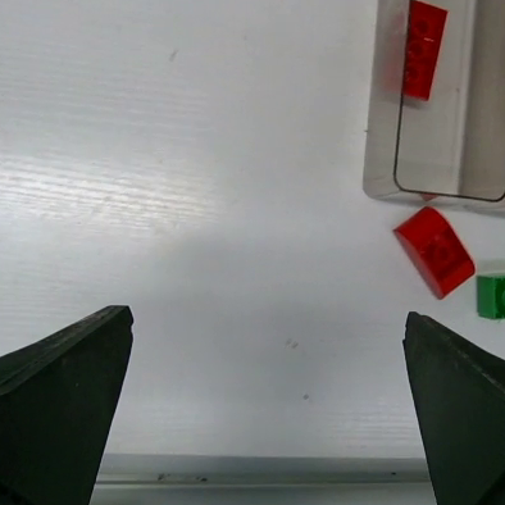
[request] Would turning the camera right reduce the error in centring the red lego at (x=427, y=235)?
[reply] Yes.
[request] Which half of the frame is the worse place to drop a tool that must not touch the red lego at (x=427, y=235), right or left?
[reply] Right.
